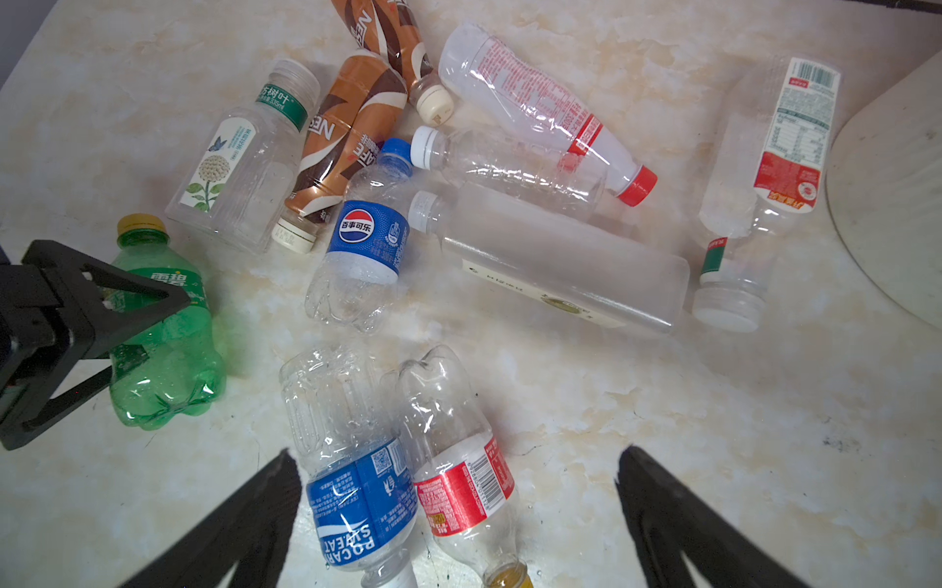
To avoid crossing, the arm entering from the image's right edge should take which object, the green bottle seen at x=168, y=370 or the white cap seen at x=731, y=309?
(A) the green bottle (B) the white cap
B
Measured horizontally, which is nearer the right border of the photo: the Pepsi bottle seen at x=351, y=292 or the green bottle seen at x=168, y=370?
(A) the green bottle (B) the Pepsi bottle
B
Pushing the Pepsi bottle seen at x=351, y=292 over toward the white cap seen at x=731, y=309: left or right, camera view?
(A) right (B) left
A
